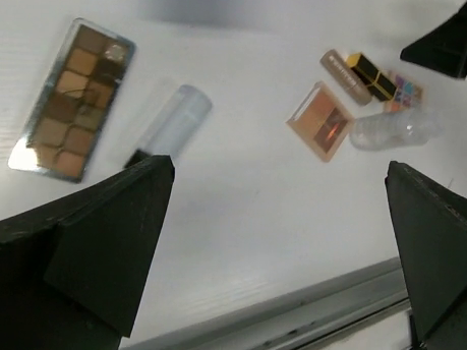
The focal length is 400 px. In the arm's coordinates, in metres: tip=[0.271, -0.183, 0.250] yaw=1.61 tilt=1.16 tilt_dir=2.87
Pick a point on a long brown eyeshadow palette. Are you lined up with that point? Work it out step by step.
Long brown eyeshadow palette: pixel (67, 118)
Going straight down, the gripper lands at: (127, 182)
Error right in the picture ≈ -0.052 m
Error up in the picture ≈ 0.050 m
Picture right, in the arm's axes = (cos(yaw), sin(yaw)) = (cos(1.61), sin(1.61)) = (-0.039, 0.999)
Picture up, in the arm's axes = (-sin(yaw), cos(yaw)) = (-0.999, -0.039)
Move = error right × picture right + error up × picture up = -0.052 × (-0.039, 0.999) + 0.050 × (-0.999, -0.039) = (-0.048, -0.054) m
Goal = tip + move = (0.271, -0.183) + (-0.048, -0.054) = (0.223, -0.237) m
Length of the move = √((-0.048)² + (-0.054)²) = 0.072 m
Lined up (within 0.02 m)? 0.072 ≥ 0.02, so no
